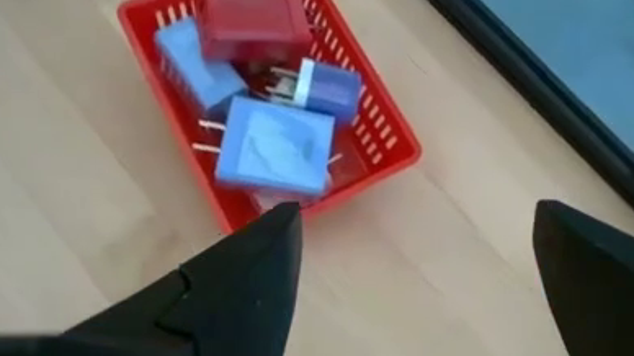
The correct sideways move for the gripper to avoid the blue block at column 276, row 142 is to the right.
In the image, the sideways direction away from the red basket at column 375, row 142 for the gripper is right.
